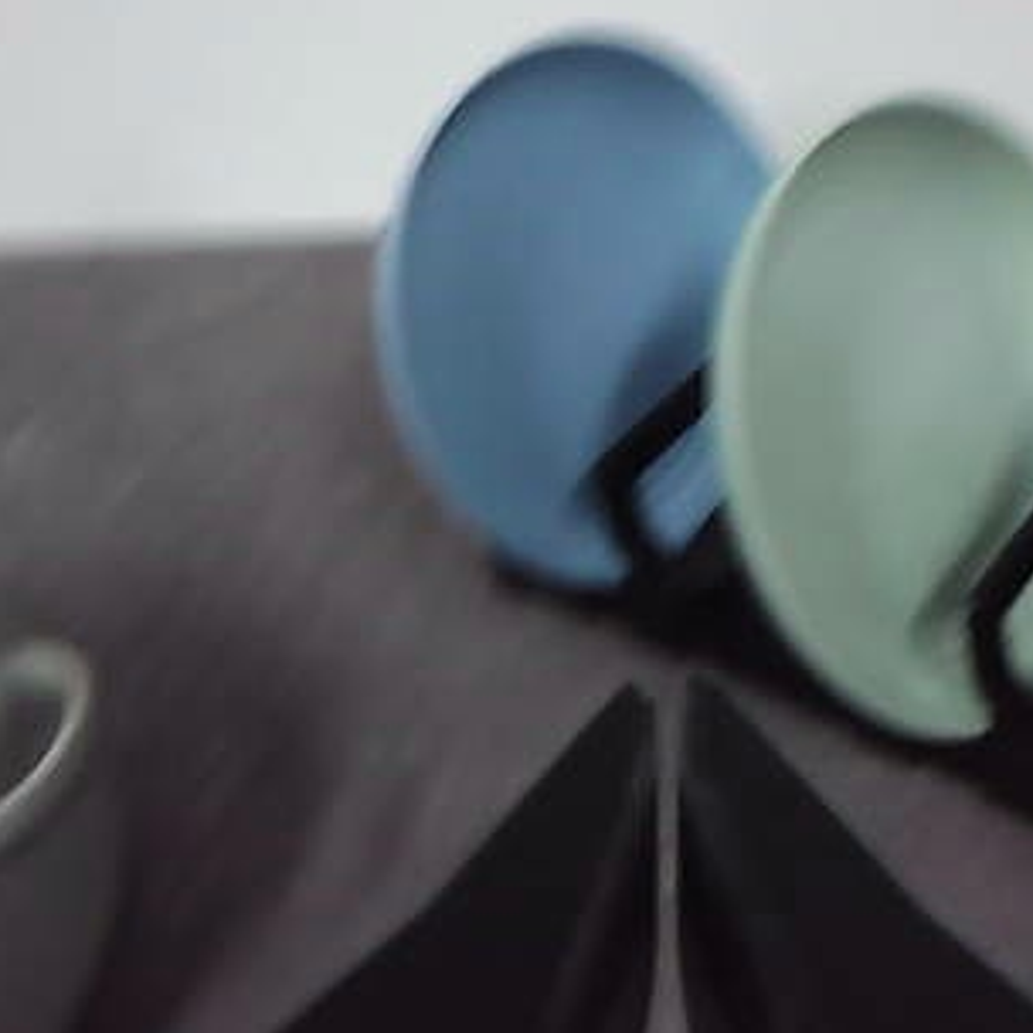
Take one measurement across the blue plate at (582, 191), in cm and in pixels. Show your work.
Actual size ~ 18.2 cm
Edges: (461, 516), (640, 50)
Size in pixels = sqrt((640 - 461)**2 + (516 - 50)**2) = 499 px
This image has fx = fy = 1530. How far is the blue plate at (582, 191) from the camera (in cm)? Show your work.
Depth = focal length * actual size / size in pixels = 1530 * 18.2 / 499 = 55.8 cm
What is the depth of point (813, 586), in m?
0.437
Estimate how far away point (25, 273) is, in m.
0.914
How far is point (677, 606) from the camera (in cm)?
54.1
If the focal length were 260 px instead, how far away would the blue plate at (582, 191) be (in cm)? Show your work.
Depth = focal length * actual size / size in pixels = 260 * 18.2 / 499 = 9.5 cm
